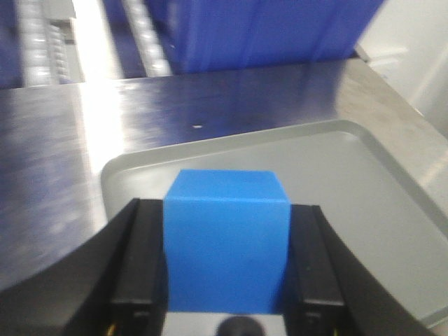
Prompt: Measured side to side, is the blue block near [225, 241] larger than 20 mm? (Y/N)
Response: Y

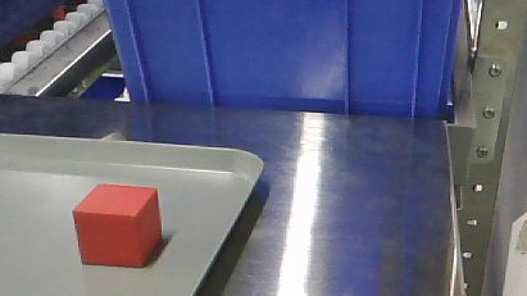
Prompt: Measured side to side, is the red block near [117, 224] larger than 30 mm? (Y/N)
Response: Y

